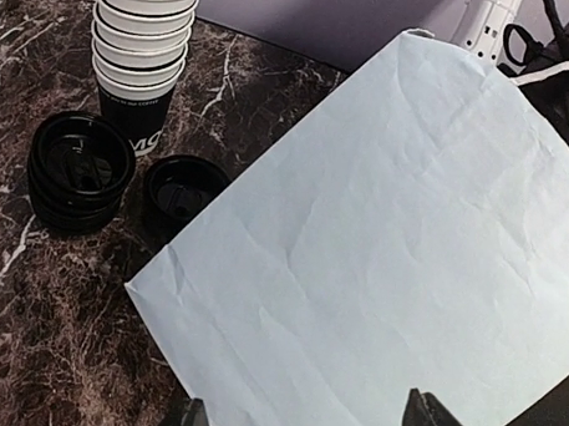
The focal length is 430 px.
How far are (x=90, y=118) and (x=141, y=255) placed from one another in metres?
0.131

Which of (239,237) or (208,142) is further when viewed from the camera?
(208,142)

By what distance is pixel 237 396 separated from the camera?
0.238 metres

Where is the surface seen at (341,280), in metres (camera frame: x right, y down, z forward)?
(0.030, 0.035, 0.220)

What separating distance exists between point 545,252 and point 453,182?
0.189 ft

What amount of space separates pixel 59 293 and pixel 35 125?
20.2 centimetres

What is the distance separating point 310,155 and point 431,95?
0.242 ft

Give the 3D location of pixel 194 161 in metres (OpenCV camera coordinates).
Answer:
(-0.092, -0.053, 0.431)

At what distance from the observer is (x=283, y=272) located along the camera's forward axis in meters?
0.234

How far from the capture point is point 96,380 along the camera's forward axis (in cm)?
30.4

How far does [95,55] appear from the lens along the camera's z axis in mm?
327

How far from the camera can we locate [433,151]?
205mm

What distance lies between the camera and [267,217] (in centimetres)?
24.2

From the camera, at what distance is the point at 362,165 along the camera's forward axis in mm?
221

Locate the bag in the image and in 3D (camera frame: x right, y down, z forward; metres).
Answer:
[407,252], at (0.061, 0.020, 0.206)

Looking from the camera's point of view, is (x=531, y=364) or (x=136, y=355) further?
(x=136, y=355)

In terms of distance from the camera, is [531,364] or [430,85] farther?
[430,85]

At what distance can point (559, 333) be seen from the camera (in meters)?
0.169
